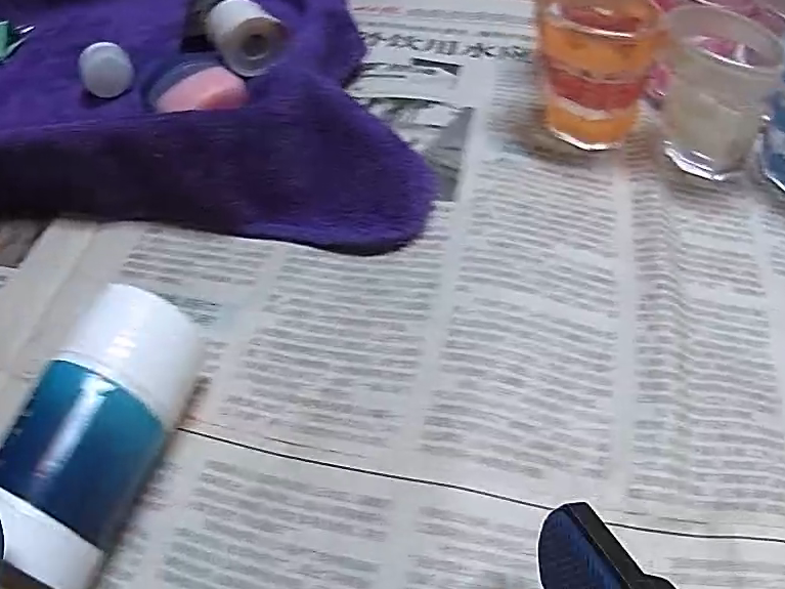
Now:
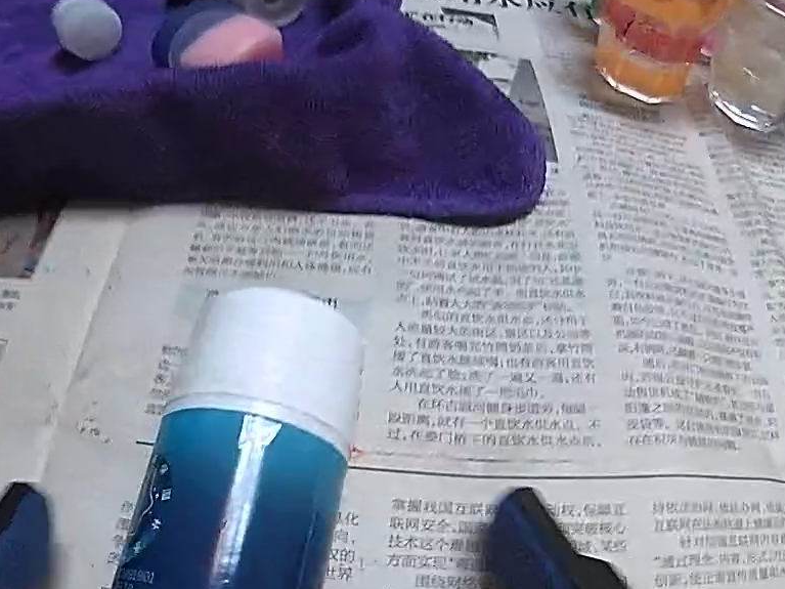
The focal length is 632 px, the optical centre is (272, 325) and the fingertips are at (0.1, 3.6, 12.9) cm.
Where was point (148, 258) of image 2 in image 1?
[100, 260]
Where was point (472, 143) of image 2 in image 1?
[365, 183]
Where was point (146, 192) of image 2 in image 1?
[109, 210]
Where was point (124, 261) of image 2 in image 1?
[83, 261]
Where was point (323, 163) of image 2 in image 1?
[228, 195]
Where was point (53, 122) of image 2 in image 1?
[42, 152]
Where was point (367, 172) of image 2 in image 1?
[271, 205]
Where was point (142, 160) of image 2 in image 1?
[101, 185]
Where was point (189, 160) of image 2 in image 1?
[133, 188]
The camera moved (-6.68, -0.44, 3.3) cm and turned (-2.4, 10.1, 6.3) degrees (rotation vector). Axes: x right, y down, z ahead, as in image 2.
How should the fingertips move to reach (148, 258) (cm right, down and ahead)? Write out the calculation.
In image 1: (100, 260)
Lens distortion: small
With the camera's turn undone = (100, 260) rotated by (2.4, -10.1, -6.3) degrees = (-36, 255)
Disparity in x = -36 - 148 = -184 px
Pixels from centre = -36 - 272 = -308 px
Depth = (focal length × move right - pixels from centre × move ahead) / disparity = (632 × (-6.68) - (-308) × 3.3) / (-184) = (-4221.76 - (-1016.4)) / (-184) = -3205.36 / (-184) = 17.4 cm
Right of the camera = (x - centre x) × depth / focal length = (148 - 272) × 17.4 / 632 = -3.4 cm
Down from the camera = (y - centre y) × depth / focal length = (258 - 325) × 17.4 / 632 = -1.8 cm
From the fingertips = (right, down, depth) - fingertips = (-3.4, -1.8, 17.4) - (0.1, 3.6, 12.9) = (-3.5, -5.4, 4.5) cm
Between the fingers? no
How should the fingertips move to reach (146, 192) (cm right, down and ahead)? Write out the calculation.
In image 1: (109, 210)
Lens distortion: small
With the camera's turn undone = (109, 210) rotated by (2.4, -10.1, -6.3) degrees = (-33, 200)
Disparity in x = -33 - 146 = -179 px
Pixels from centre = -33 - 272 = -305 px
Depth = (focal length × move right - pixels from centre × move ahead) / disparity = (632 × (-6.68) - (-305) × 3.3) / (-179) = (-4221.76 - (-1006.5)) / (-179) = -3215.26 / (-179) = 18.0 cm
Right of the camera ≈ -3.7 cm
Down from the camera ≈ -3.9 cm
From the fingertips = (right, down, depth) - fingertips = (-3.7, -3.9, 18.0) - (0.1, 3.6, 12.9) = (-3.8, -7.5, 5.1) cm
Between the fingers? no
